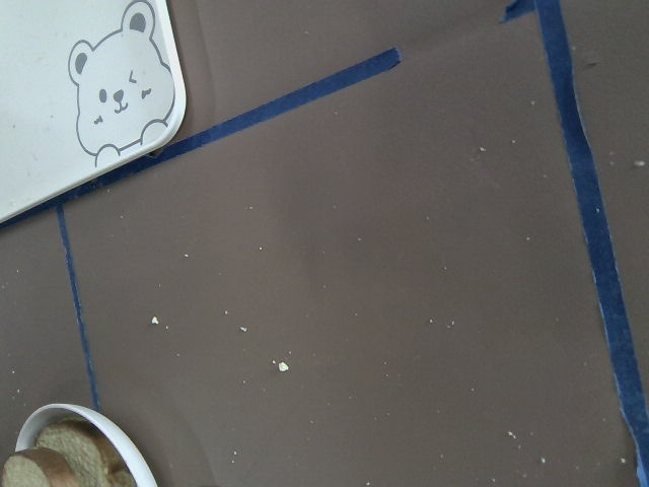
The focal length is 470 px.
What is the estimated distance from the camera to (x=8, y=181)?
0.44 metres

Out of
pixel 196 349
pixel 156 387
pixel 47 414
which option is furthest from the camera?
pixel 47 414

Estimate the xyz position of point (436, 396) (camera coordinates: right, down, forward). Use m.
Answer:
(0.060, 0.084, 0.255)

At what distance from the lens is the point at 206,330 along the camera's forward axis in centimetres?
33.6

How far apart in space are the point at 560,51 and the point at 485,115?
0.04 m

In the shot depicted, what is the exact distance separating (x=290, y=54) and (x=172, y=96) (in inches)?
3.92

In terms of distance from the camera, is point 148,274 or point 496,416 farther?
point 148,274

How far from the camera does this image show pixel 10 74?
0.43 meters

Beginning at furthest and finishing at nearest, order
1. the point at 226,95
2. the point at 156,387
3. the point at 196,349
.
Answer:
1. the point at 156,387
2. the point at 196,349
3. the point at 226,95

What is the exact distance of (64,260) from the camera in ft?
1.36

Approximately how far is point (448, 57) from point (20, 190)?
1.313 feet

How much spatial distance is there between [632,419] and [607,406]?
0.035 feet

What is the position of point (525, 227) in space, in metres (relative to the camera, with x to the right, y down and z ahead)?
(0.096, -0.007, 0.226)

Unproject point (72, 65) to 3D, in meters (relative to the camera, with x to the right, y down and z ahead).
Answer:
(-0.208, -0.145, 0.384)

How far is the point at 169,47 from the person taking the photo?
1.075ft

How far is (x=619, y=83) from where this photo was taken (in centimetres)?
20.3

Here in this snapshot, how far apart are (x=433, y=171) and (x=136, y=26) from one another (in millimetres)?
250

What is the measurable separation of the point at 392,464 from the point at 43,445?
1.056ft

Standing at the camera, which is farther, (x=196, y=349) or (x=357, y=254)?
(x=196, y=349)

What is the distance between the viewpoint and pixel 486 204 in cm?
23.4

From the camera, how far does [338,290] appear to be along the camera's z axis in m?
0.28

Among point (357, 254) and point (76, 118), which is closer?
point (357, 254)

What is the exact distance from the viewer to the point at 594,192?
21.0 cm
